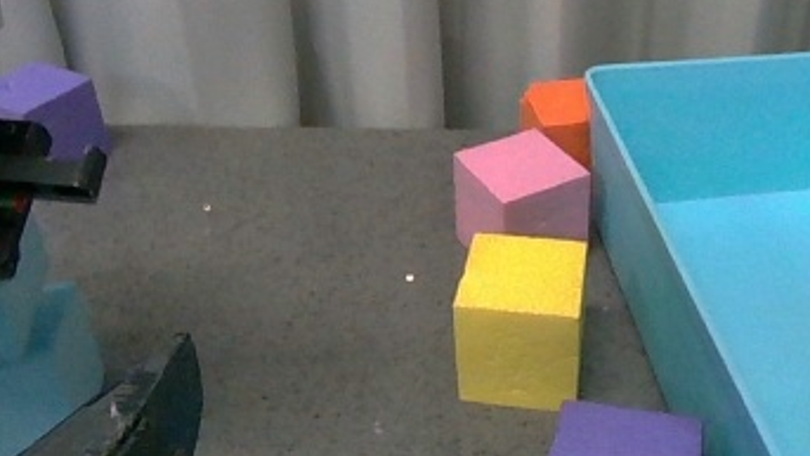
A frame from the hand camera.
Q: How far away along the pointing direction is the yellow cube at (518, 308) from the gripper fingertips? Measure in cm. Return JSON.
A: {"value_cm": 25.8}
Q: How far does the TCP still need to travel forward to reach the level of the pink cube at (523, 185)? Measure in cm. Return JSON.
A: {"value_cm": 36.9}
